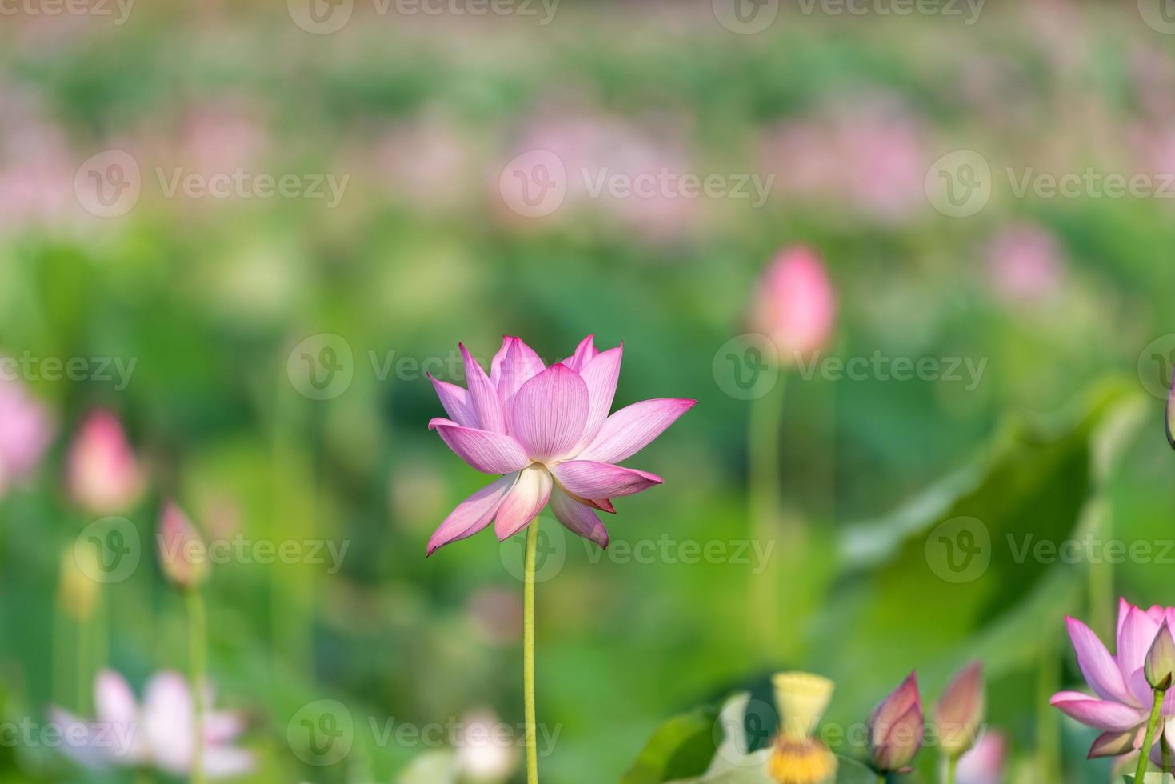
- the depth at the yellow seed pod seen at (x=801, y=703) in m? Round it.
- 1.3 m
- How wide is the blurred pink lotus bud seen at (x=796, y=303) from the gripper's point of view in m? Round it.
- 0.1 m
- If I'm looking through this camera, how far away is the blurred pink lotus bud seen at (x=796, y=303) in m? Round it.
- 2.2 m
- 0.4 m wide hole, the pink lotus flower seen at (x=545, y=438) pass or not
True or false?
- true
